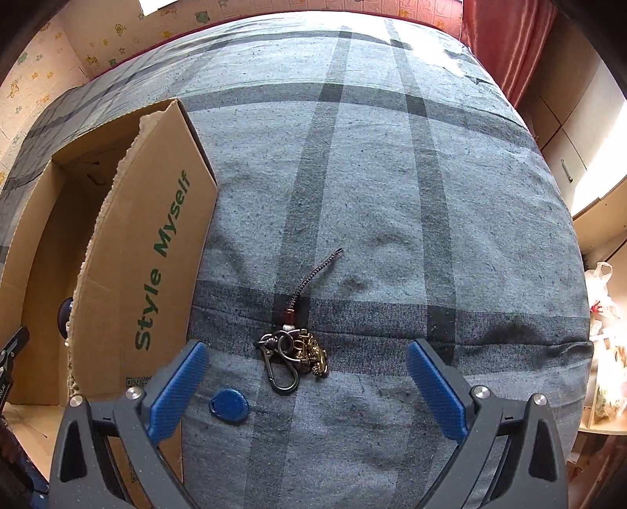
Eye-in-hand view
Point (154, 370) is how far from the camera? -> It's roughly 0.126 meters from the lens.
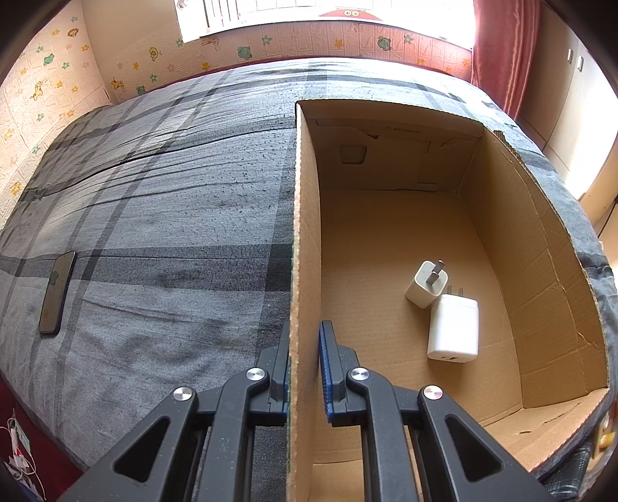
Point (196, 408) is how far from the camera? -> It's roughly 0.063 meters from the lens.
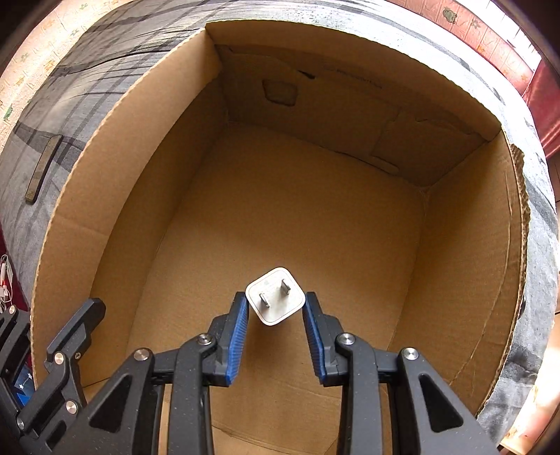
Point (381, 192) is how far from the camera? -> It's roughly 0.171 meters from the lens.
